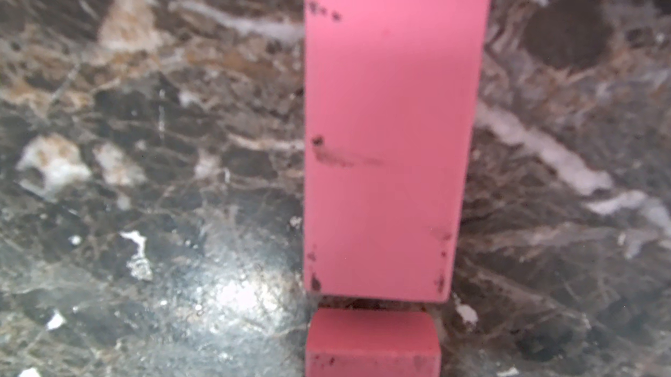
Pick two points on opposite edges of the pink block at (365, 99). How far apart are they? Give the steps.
True size ≈ 2.8 cm
Endpoints: (305, 96), (474, 107)
Apparent size = √((474 - 305)² + (107 - 96)²) = 169 px
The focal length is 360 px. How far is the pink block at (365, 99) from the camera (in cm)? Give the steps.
Distance from the camera = focal length · true size / apparent size = 360 · 2.8 / 169 = 6.0 cm
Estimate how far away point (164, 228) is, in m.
0.085
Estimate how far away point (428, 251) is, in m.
0.067
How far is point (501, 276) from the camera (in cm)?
8.5
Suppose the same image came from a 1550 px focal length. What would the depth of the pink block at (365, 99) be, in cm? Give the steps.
Distance from the camera = focal length · true size / apparent size = 1550 · 2.8 / 169 = 25.7 cm
